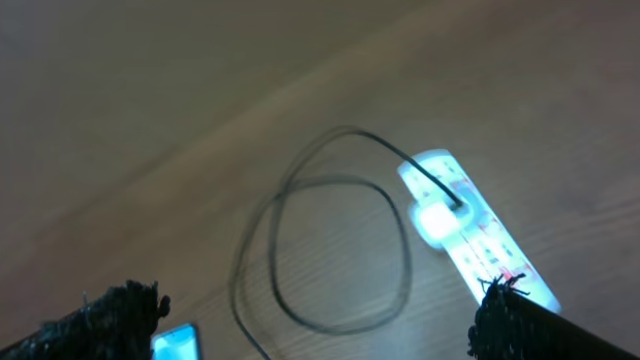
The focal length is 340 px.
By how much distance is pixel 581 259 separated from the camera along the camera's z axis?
1.105 ft

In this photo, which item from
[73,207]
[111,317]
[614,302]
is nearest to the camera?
[111,317]

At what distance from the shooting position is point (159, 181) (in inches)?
23.85

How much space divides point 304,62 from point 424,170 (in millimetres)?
281

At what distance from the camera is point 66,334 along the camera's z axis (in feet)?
0.204

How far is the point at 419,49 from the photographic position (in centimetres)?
49.7

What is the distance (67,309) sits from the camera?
1.905ft

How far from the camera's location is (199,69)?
0.500m

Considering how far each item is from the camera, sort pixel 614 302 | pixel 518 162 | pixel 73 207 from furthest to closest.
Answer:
pixel 73 207 → pixel 518 162 → pixel 614 302

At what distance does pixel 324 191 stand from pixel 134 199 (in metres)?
0.373

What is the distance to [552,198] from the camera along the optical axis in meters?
0.365

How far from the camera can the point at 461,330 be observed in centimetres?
35.5

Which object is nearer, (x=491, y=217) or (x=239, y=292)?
(x=491, y=217)

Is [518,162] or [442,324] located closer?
[442,324]

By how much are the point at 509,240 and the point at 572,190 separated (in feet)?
0.303

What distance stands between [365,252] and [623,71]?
1.201 ft

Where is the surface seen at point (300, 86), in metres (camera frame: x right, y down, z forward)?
(-0.033, -0.156, 0.559)

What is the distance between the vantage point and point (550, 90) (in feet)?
1.328

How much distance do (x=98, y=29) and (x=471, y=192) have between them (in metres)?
0.475

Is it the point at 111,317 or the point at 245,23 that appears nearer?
the point at 111,317

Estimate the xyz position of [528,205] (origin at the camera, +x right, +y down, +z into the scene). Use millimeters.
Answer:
(233, 28, 371)

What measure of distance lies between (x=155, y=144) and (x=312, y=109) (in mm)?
289

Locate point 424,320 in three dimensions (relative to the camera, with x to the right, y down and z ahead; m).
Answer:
(0.116, 0.156, 0.372)
